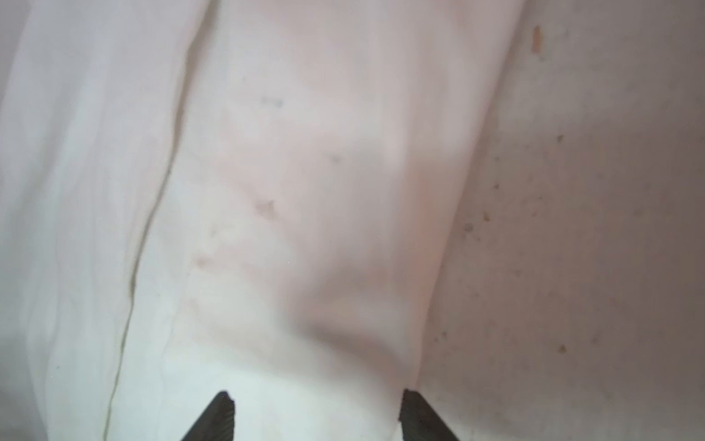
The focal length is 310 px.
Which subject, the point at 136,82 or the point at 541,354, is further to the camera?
the point at 136,82

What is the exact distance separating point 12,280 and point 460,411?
257 mm

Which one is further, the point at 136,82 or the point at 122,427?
the point at 122,427

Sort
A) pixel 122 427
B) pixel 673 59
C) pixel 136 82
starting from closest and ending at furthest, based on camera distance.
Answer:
1. pixel 673 59
2. pixel 136 82
3. pixel 122 427

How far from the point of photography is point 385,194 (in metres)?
0.110

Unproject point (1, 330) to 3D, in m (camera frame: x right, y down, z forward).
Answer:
(-0.231, 0.067, 0.171)

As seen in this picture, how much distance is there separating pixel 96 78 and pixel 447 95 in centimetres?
15.6

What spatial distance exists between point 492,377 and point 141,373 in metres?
0.160

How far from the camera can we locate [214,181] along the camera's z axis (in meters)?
0.122

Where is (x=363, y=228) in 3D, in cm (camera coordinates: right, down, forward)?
(0.3, 0.3, 11.3)

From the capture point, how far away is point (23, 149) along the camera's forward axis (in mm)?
153

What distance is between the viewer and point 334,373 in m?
0.120

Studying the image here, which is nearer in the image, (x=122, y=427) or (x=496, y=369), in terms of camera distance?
(x=496, y=369)

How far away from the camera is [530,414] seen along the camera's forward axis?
105mm

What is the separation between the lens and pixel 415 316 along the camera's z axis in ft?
0.369

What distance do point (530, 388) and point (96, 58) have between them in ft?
0.715

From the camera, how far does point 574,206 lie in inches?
3.92

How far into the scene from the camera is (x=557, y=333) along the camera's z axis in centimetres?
10.2

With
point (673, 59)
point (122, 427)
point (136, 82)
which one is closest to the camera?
point (673, 59)

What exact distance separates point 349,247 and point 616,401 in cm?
9.1

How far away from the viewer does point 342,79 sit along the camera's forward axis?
0.108 m

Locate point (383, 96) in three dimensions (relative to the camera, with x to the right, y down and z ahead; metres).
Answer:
(0.009, -0.039, 0.106)

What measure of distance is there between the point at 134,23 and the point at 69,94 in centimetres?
5.4
